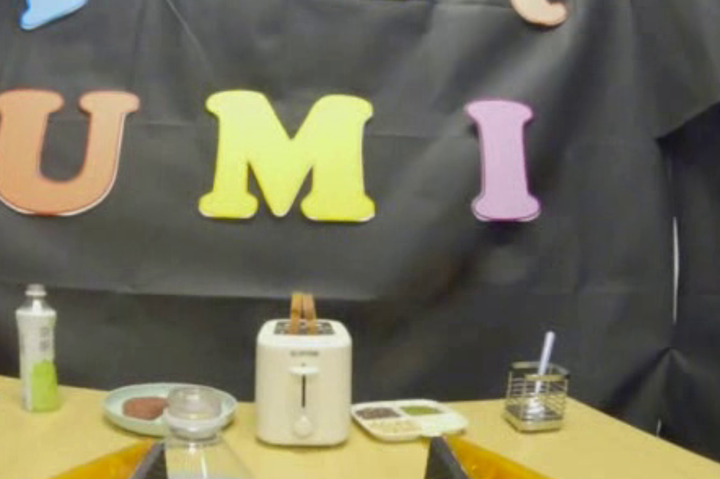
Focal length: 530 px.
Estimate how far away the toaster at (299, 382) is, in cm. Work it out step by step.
Real size ≈ 11.6 cm
Edge pixels: (256, 382), (349, 382)
Size in the image = 349 - 256 = 93 px
Distance = focal length * real size / size in the image = 530 * 11.6 / 93 = 66.1 cm
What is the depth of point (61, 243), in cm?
90.1
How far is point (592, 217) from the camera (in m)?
1.020
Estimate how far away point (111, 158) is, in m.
0.947
